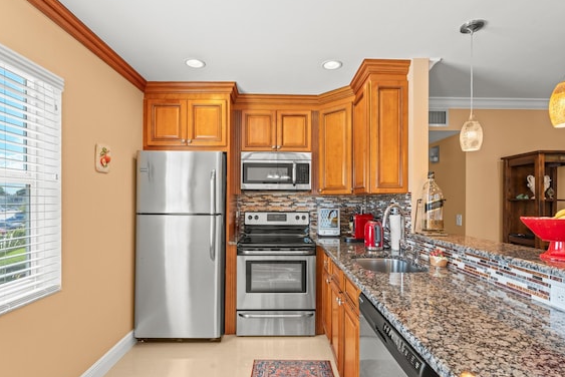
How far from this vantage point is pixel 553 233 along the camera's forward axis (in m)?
1.36

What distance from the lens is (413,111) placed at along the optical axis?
2507 millimetres

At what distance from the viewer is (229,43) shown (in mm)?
2310

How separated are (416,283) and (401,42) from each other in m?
1.64

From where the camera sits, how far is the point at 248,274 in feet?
9.93

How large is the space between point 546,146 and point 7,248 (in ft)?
16.2

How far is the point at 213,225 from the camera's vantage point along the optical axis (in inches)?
114

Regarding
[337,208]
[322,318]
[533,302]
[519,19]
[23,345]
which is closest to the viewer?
[533,302]

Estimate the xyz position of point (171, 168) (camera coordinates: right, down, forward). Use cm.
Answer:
(-100, -17, 292)

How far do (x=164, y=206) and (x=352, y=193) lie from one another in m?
1.78

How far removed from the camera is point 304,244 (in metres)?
3.14

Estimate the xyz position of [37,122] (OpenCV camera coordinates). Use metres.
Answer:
(-1.37, -0.37, 1.84)

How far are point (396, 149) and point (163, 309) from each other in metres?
2.43

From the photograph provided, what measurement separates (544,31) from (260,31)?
184 cm

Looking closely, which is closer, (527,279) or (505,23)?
(527,279)

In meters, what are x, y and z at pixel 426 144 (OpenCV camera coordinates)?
(1.11, -0.33, 2.50)

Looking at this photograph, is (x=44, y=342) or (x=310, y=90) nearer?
(x=44, y=342)

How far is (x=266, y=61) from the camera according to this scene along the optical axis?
102 inches

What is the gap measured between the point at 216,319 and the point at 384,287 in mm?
1899

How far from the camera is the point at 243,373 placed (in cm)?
239

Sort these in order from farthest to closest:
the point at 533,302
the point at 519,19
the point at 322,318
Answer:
the point at 322,318 > the point at 519,19 > the point at 533,302

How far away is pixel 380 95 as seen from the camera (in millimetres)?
2598

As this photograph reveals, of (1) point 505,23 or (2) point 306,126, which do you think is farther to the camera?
(2) point 306,126
